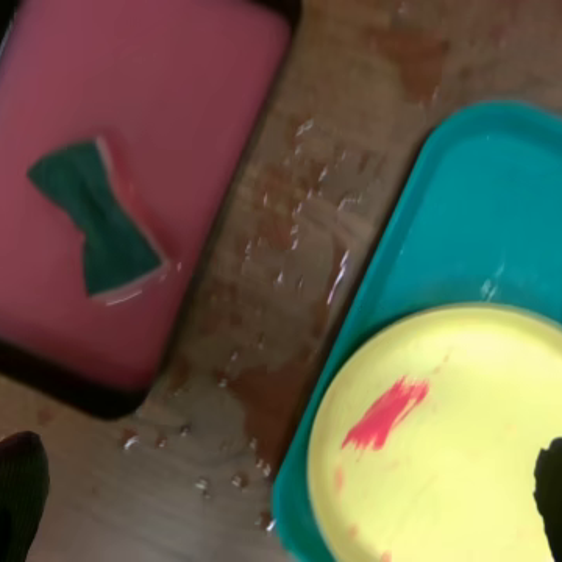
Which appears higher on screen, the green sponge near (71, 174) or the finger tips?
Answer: The green sponge near (71, 174)
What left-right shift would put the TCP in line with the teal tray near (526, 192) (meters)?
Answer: Right 0.140 meters
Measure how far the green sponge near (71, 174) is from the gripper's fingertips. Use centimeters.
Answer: 25.0 centimeters
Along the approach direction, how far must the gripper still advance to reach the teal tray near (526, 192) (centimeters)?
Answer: 22.4 centimeters
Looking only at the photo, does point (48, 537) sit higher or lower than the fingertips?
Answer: Lower
